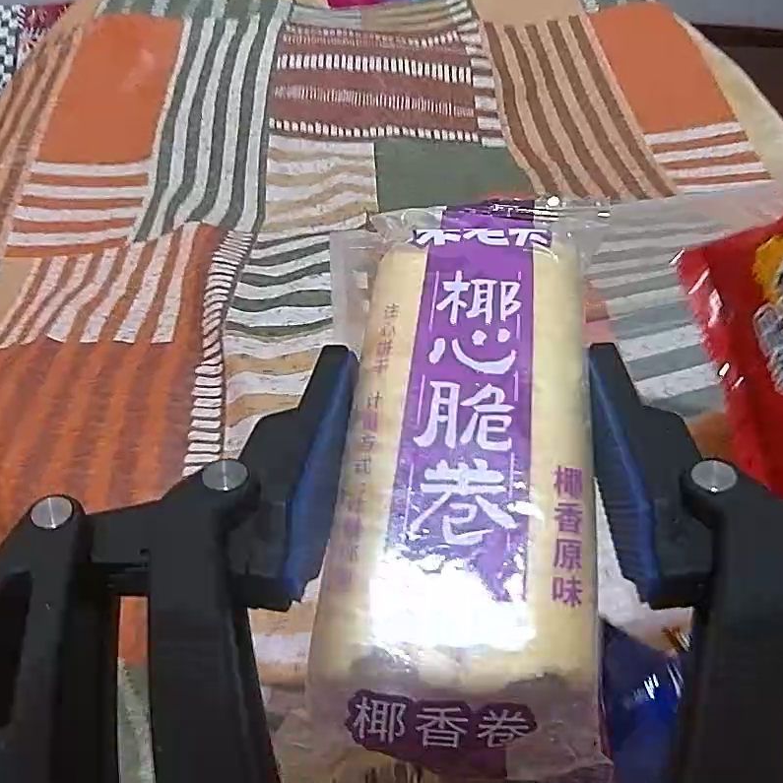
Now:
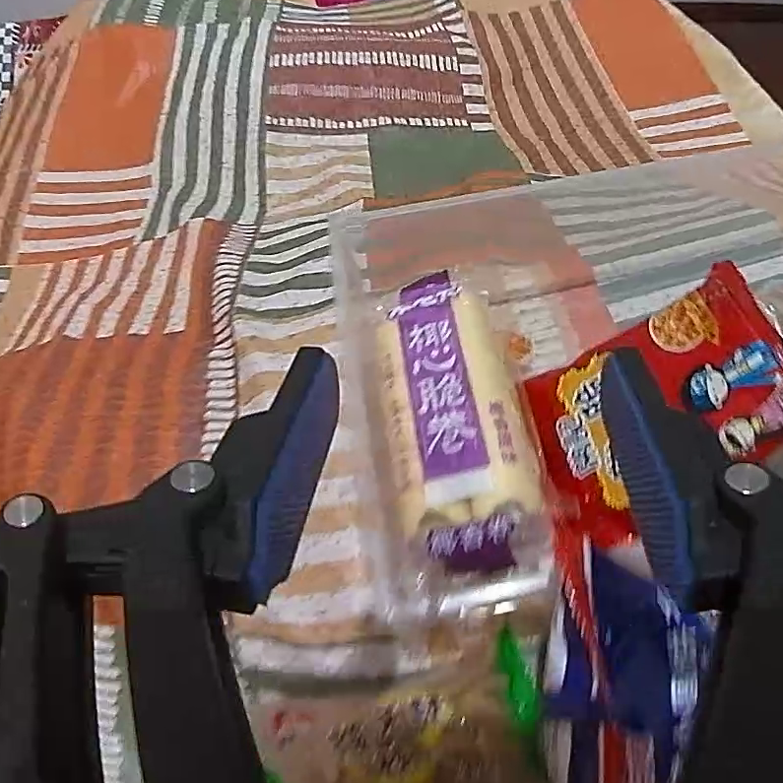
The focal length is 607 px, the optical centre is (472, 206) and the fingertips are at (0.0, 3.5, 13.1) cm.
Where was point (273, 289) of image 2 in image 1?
[266, 304]
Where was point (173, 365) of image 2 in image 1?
[160, 378]
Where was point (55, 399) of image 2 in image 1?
[35, 403]
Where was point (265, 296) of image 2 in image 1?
[258, 312]
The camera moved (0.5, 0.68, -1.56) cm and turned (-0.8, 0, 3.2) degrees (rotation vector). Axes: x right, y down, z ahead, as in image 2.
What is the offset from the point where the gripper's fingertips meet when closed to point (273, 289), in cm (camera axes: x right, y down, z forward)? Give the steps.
Match in image 1: (266, 304)
Lens distortion: small
Corrected for the turn = (266, 304) rotated by (0.8, 0, -3.2) degrees = (272, 307)
Disparity in y = 307 − 289 = 18 px
Pixels from centre = 307 − 206 = 101 px
Depth = (focal length × move down − pixels from centre × move ahead) ÷ disparity = (607 × 0.68 − 101 × (-1.56)) ÷ 18 = (412.76 − (-157.56)) ÷ 18 = 570.32 ÷ 18 = 31.7 cm
Right of the camera ≈ -10.9 cm
Down from the camera ≈ 4.5 cm
Offset = (right, down, depth) − fingertips = (-10.9, 4.5, 31.7) − (0.0, 3.5, 13.1) = (-10.9, 1.0, 18.6) cm
Is that point where the fingertips would close? no
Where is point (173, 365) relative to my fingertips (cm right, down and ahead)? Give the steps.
Match in image 1: (160, 378)
Lens distortion: too large to triangulate
Depth by eye ≈ 28.1 cm
Right of the camera ≈ -15.5 cm
Down from the camera ≈ 8.3 cm
Offset = (right, down, depth) − fingertips = (-15.5, 8.3, 28.1) − (0.0, 3.5, 13.1) = (-15.5, 4.8, 15.0) cm
Is that point where the fingertips would close? no
